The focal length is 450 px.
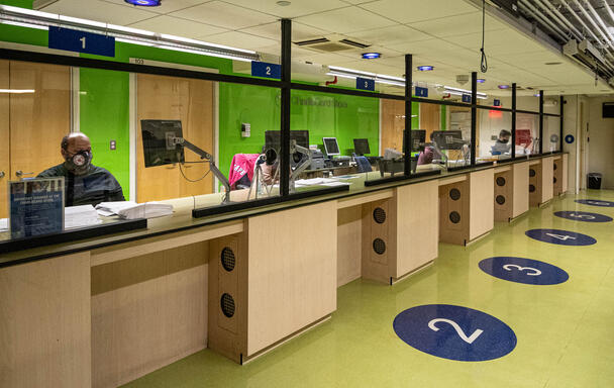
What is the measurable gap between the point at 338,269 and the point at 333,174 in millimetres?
1039

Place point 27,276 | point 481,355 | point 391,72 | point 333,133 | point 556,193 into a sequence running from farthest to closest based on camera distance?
point 556,193 → point 391,72 → point 333,133 → point 481,355 → point 27,276

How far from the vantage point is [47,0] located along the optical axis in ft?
11.3

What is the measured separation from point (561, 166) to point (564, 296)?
848cm

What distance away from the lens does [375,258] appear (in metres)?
5.11

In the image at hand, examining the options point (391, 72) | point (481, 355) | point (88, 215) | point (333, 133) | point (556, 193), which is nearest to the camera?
point (88, 215)

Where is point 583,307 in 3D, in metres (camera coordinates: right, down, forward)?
(2.68, 1.10, 4.39)

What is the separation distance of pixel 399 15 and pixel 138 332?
126 inches

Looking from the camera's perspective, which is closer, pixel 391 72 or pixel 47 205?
pixel 47 205

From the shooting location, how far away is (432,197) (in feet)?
18.3

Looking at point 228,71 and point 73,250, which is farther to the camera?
point 228,71

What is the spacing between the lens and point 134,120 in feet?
9.12

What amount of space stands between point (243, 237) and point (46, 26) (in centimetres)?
274

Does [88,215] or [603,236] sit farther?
[603,236]

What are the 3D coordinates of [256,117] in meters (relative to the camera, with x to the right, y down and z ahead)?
(-0.41, -0.61, 3.63)

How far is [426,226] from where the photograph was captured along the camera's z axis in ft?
18.0

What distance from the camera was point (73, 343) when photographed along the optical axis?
2.30 metres

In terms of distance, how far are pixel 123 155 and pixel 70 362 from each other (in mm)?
1189

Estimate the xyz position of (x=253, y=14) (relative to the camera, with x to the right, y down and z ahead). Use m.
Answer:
(-0.44, -1.48, 3.74)

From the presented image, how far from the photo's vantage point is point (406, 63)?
565cm

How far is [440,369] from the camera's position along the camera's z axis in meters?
3.20

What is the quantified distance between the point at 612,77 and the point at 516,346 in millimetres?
8526

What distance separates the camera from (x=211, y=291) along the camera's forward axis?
11.4 ft
